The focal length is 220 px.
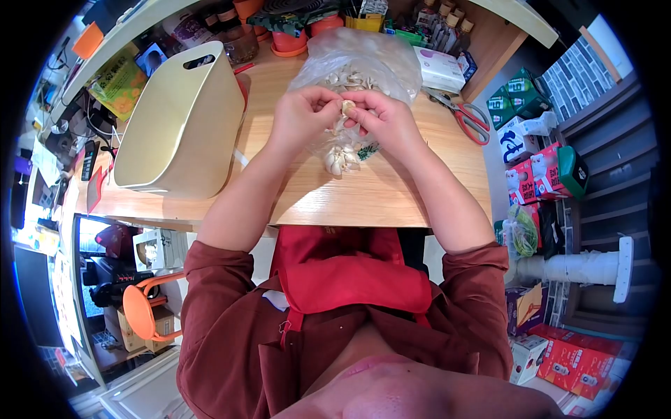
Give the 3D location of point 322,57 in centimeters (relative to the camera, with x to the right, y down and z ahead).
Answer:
(-2.0, -20.5, 22.7)

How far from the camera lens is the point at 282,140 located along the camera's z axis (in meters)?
0.244

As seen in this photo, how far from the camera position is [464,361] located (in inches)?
5.56

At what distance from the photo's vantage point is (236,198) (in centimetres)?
26.4

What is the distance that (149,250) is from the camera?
89.5 cm

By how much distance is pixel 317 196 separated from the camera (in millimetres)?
340

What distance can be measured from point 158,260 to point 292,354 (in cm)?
113.9

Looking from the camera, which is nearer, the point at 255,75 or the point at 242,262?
the point at 242,262

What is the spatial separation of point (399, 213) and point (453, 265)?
122 millimetres

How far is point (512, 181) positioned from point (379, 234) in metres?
1.171

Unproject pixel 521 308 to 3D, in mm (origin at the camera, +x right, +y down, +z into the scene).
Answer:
(1045, 541, 781)

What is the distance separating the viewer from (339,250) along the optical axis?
606 millimetres

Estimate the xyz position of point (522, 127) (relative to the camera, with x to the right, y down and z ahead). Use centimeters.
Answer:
(113.8, -52.8, 86.1)

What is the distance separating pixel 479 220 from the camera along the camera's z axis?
269 mm

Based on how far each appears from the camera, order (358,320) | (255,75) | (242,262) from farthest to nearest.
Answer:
1. (255,75)
2. (242,262)
3. (358,320)

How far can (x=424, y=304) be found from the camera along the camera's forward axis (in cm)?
25.6

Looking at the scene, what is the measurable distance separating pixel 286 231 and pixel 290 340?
41.8cm

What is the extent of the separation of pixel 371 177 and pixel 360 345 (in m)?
0.252

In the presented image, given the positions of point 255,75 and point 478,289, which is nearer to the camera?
point 478,289

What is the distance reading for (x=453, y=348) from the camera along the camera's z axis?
16.6 cm

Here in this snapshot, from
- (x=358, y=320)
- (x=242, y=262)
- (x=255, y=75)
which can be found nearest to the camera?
(x=358, y=320)

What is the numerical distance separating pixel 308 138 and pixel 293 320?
21.5cm
